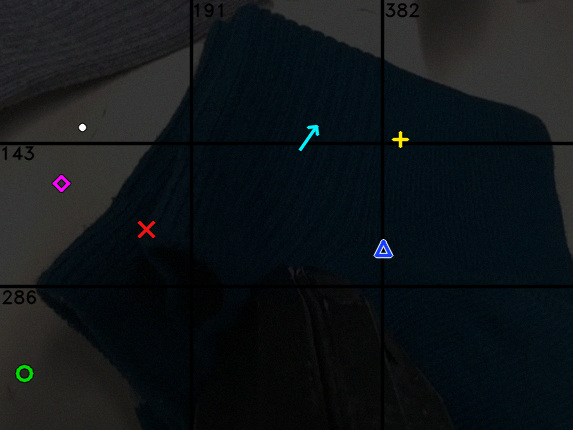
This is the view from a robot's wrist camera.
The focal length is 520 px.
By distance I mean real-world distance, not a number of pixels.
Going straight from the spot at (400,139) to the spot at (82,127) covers 76mm.
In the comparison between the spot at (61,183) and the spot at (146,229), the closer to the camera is the spot at (146,229).
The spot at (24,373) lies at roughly 99mm from the camera.
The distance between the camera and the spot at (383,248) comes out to 106mm.
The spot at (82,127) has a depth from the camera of 124mm.
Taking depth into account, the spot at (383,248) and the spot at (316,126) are 30mm apart.
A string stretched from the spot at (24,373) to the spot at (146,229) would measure 49mm.
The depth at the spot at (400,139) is 121mm.
